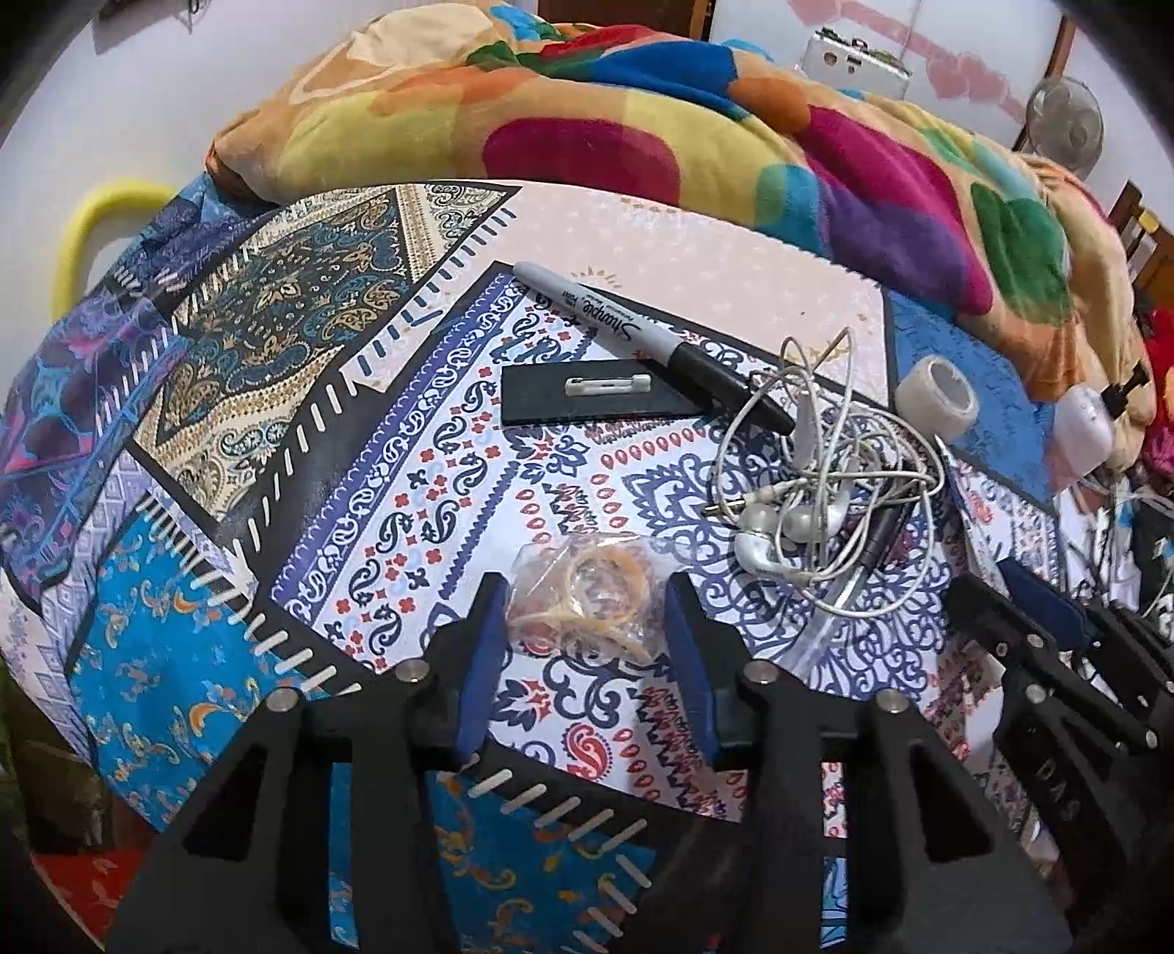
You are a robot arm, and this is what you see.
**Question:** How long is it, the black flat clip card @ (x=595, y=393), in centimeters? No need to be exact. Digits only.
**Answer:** 7

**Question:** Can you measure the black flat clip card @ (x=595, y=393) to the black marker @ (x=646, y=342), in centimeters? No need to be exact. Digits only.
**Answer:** 3

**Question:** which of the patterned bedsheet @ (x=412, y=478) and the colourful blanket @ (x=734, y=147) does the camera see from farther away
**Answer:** colourful blanket

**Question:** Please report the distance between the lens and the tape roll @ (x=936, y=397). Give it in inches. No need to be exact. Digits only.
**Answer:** 6

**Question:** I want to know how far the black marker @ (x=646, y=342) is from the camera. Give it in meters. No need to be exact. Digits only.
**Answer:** 0.16

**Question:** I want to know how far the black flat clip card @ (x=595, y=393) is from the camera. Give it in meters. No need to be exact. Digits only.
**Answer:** 0.16

